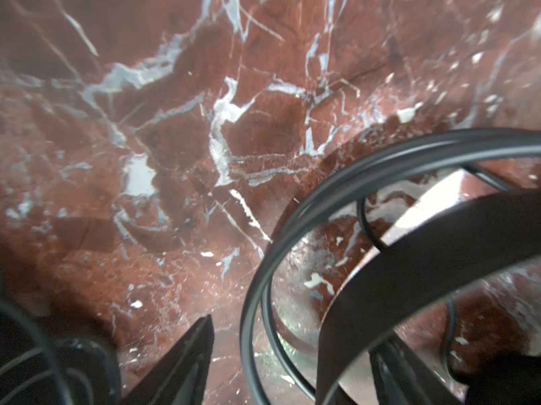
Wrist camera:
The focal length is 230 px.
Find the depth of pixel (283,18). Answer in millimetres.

80 millimetres.

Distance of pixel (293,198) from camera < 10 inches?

Yes.

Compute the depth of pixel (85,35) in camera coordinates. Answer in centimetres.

8.9 centimetres.

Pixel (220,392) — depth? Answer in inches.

7.0 inches.

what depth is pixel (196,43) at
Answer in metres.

0.086 metres.

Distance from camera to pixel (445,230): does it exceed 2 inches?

Yes.

